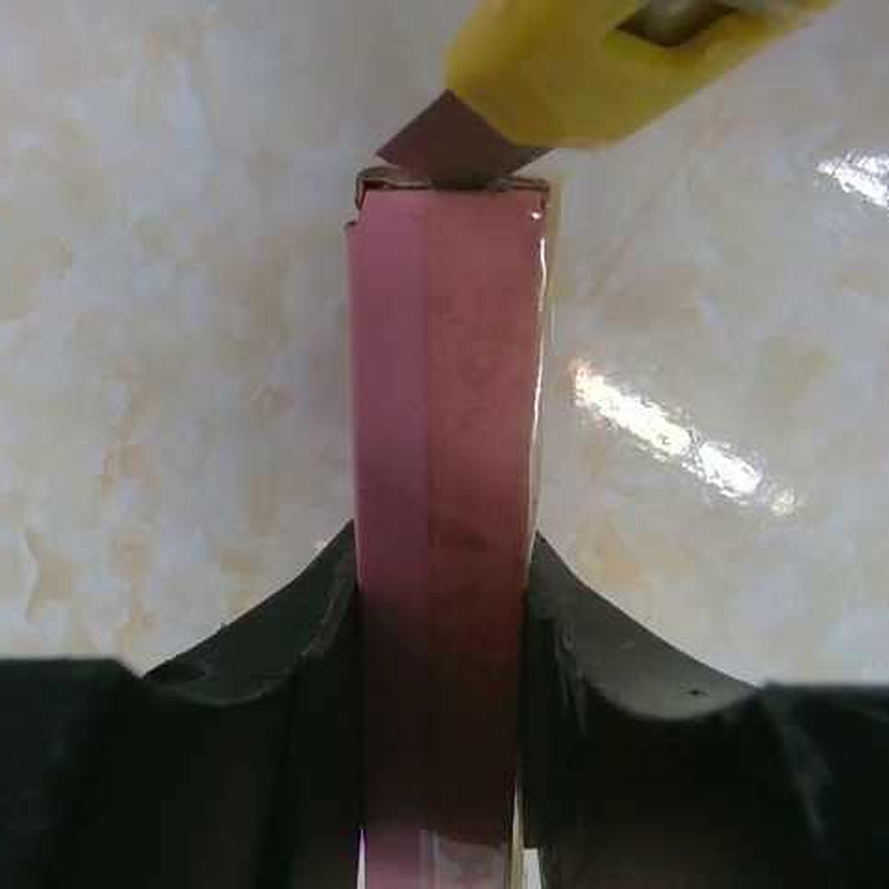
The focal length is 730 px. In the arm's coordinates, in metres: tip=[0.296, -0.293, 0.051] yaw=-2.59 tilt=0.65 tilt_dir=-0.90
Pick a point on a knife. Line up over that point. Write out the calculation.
Knife: at (576, 63)
Going straight down, the gripper lands at: (442, 538)
Gap right in the picture ≈ 0.020 m
Gap up in the picture ≈ 0.070 m
Picture right, in the arm's axes = (cos(yaw), sin(yaw)) = (cos(-2.59), sin(-2.59)) = (-0.852, -0.524)
Picture up, in the arm's axes = (-sin(yaw), cos(yaw)) = (0.524, -0.852)
Move = gap right · picture right + gap up · picture up = 0.020 · (-0.852, -0.524) + 0.070 · (0.524, -0.852) = (0.020, -0.070) m
Goal = tip + move = (0.296, -0.293) + (0.020, -0.070) = (0.316, -0.363) m
Distance to move = √(0.020² + (-0.070)²) = 0.073 m
Lined up already (within 0.02 m)? 0.073 ≥ 0.02, so no
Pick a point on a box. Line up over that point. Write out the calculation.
Box: at (447, 371)
Going straight down, the gripper lands at: (442, 538)
Gap right in the picture ≈ 0.006 m
Gap up in the picture ≈ 0.041 m
Picture right, in the arm's axes = (cos(yaw), sin(yaw)) = (cos(-2.59), sin(-2.59)) = (-0.852, -0.524)
Picture up, in the arm's axes = (-sin(yaw), cos(yaw)) = (0.524, -0.852)
Move = gap right · picture right + gap up · picture up = 0.006 · (-0.852, -0.524) + 0.041 · (0.524, -0.852) = (0.016, -0.038) m
Goal = tip + move = (0.296, -0.293) + (0.016, -0.038) = (0.312, -0.331) m
Distance to move = √(0.016² + (-0.038)²) = 0.041 m
Lined up already (within 0.02 m)? 0.041 ≥ 0.02, so no
